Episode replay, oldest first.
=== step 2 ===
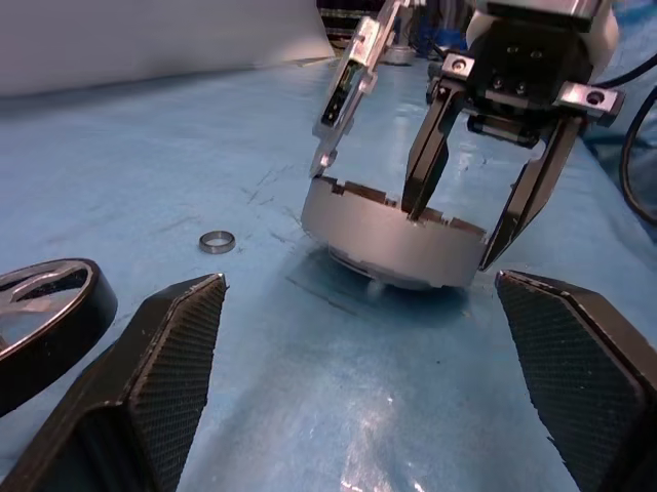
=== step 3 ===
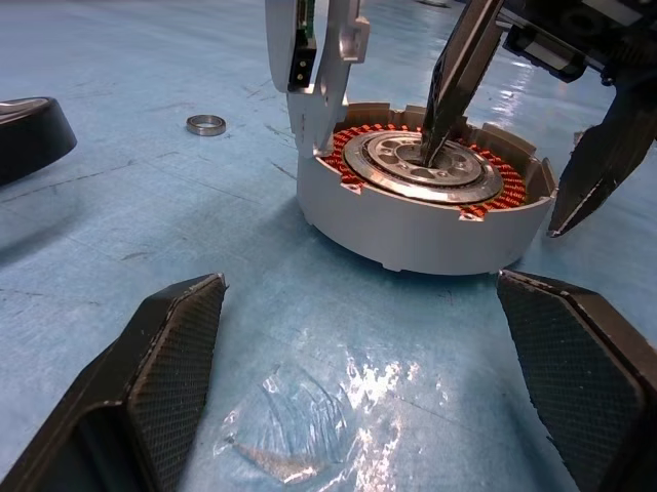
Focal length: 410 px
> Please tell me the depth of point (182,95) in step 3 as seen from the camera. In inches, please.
9.8 in.
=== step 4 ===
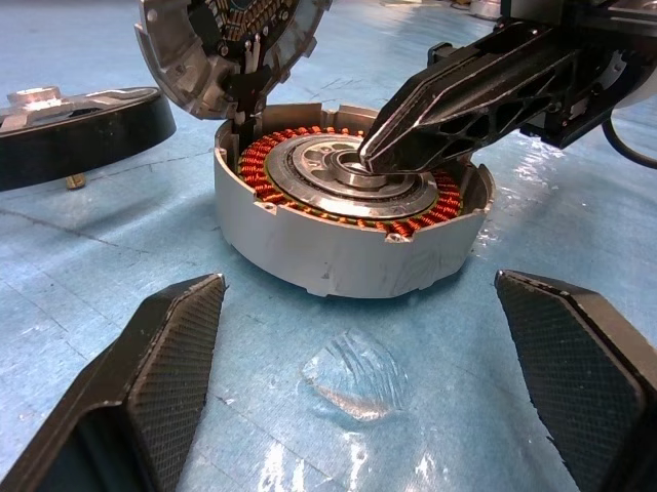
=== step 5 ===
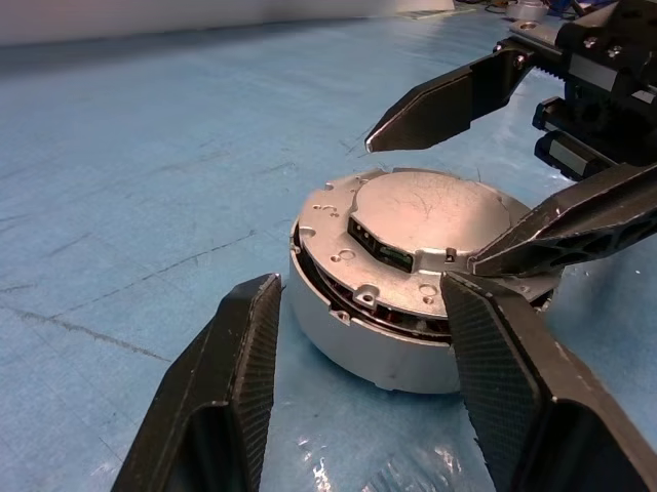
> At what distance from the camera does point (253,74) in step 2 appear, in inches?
30.4 in.
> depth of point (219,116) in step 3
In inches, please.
9.1 in.
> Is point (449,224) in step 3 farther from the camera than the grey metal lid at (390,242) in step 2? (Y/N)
N.
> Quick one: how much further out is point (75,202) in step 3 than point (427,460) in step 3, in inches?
2.4 in.
